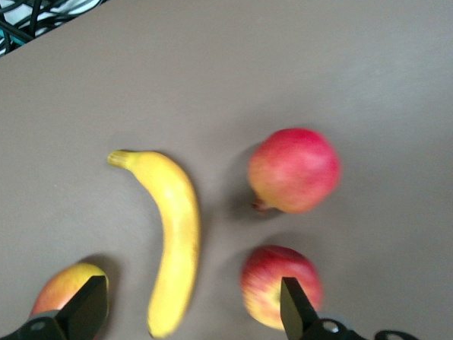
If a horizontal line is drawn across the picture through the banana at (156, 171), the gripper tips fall below it.
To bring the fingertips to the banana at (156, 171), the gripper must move 4.2 cm to the left, 6.0 cm up and 12.0 cm forward.
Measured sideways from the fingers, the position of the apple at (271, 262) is 6.1 cm to the right.
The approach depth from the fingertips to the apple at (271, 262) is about 8.7 cm.
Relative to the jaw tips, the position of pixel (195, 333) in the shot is lower.
